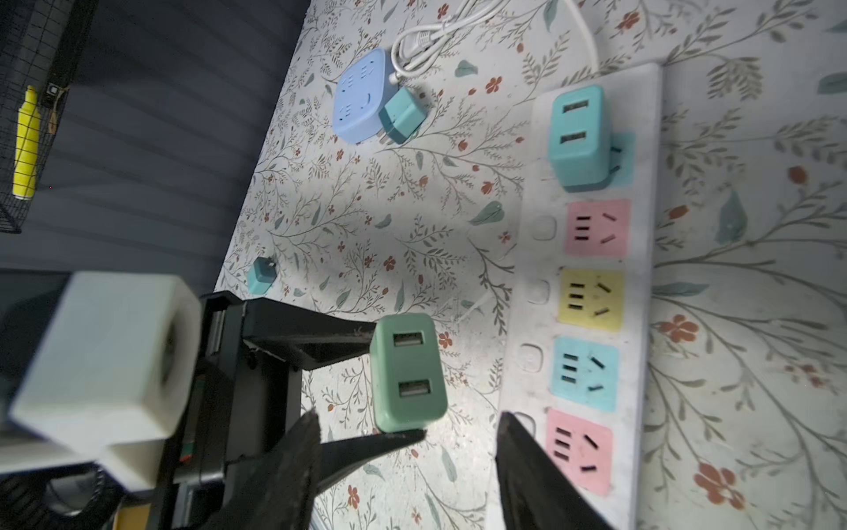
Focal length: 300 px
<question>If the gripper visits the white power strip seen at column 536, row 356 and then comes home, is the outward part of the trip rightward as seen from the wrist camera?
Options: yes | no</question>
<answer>yes</answer>
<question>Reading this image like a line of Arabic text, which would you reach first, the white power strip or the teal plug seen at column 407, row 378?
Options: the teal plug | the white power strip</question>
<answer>the white power strip</answer>
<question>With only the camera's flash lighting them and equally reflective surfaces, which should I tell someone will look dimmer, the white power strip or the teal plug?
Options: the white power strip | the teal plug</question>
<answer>the white power strip</answer>
